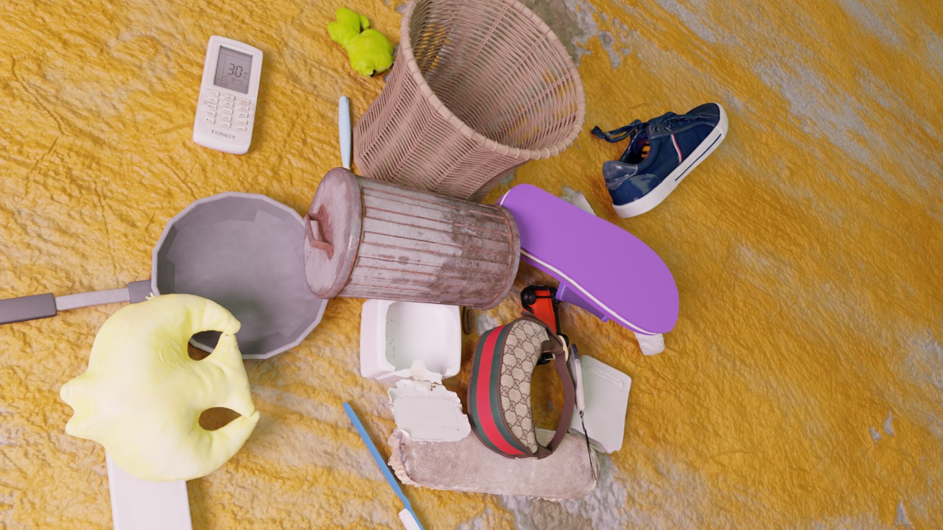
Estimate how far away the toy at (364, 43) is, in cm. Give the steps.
Opposite edges: (335, 11), (390, 66)
Physical span across the view ≈ 9.9 cm
Span in the image = √((390 − 335)² + (66 − 11)²) = 78 px
Focal length ≈ 680 px
Depth = focal length × physical span ÷ span in the image = 680 × 9.9 ÷ 78 = 86.3 cm
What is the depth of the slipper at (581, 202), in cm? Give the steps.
Opposite edges: (570, 188), (657, 354)
Physical span across the view ≈ 26.0 cm
Span in the image = √((657 − 570)² + (354 − 188)²) = 187 px
Depth = focal length × physical span ÷ span in the image = 680 × 26.0 ÷ 187 = 94.5 cm
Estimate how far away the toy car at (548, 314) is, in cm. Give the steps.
Opposite edges: (530, 285), (549, 362)
Physical span across the view ≈ 10.2 cm
Span in the image = √((549 − 530)² + (362 − 285)²) = 79 px
Depth = focal length × physical span ÷ span in the image = 680 × 10.2 ÷ 79 = 87.8 cm
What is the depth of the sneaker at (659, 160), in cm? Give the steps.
Opposite edges: (603, 165), (724, 139)
Physical span across the view ≈ 19.2 cm
Span in the image = √((724 − 603)² + (165 − 139)²) = 124 px
Depth = focal length × physical span ÷ span in the image = 680 × 19.2 ÷ 124 = 105.3 cm
